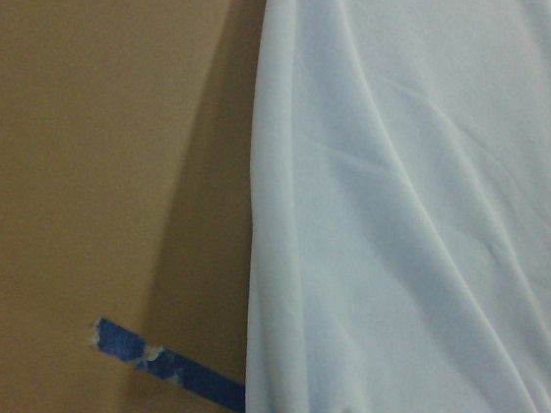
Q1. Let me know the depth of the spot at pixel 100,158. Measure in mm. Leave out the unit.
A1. 161

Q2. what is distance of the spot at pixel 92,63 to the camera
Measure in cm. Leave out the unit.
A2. 16.3

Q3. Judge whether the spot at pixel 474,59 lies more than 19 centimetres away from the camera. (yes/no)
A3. yes

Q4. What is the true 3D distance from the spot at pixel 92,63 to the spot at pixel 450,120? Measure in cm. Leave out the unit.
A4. 18.9

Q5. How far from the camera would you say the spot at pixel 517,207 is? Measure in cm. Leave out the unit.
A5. 28.3

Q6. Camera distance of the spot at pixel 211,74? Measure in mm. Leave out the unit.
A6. 186

